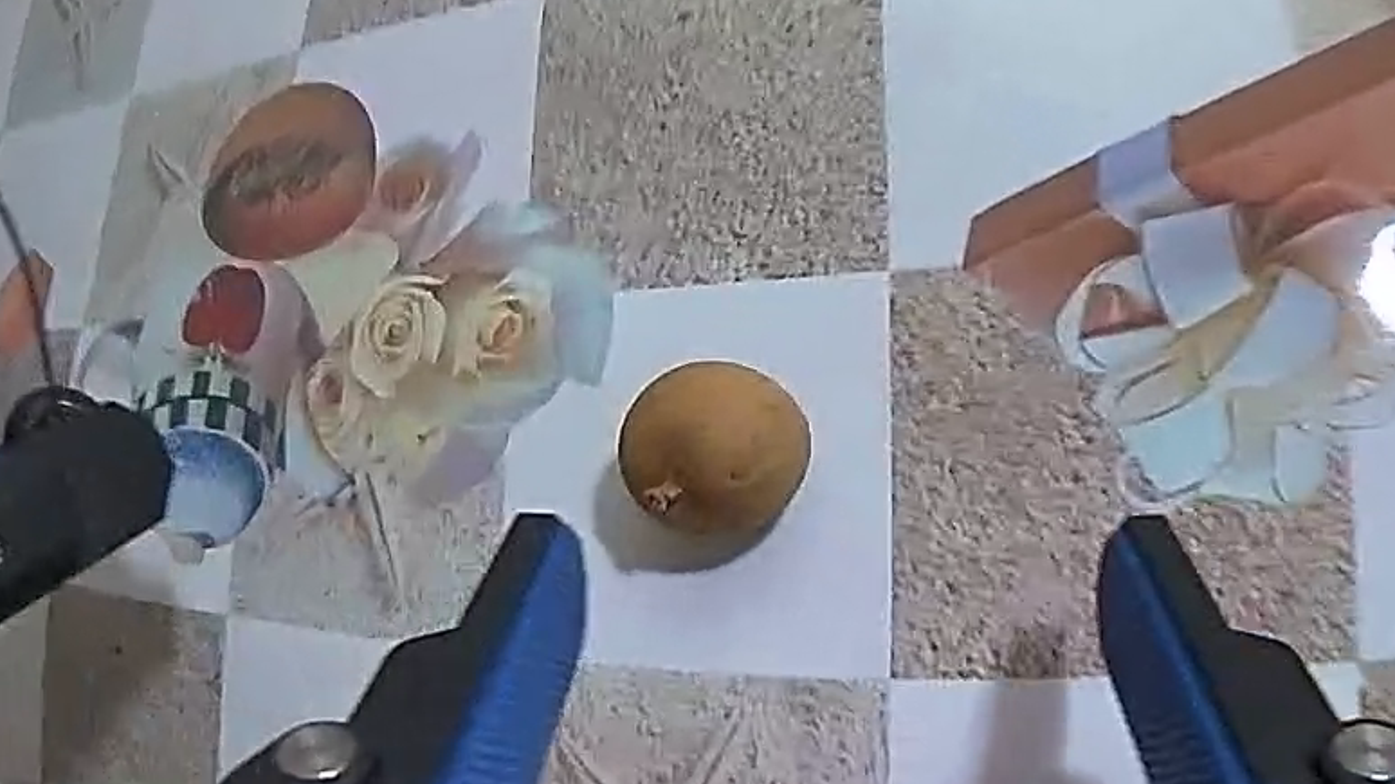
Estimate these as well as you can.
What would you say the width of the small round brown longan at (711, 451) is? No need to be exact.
Roughly 1 inch

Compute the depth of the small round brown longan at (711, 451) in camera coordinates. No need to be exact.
Roughly 6 inches

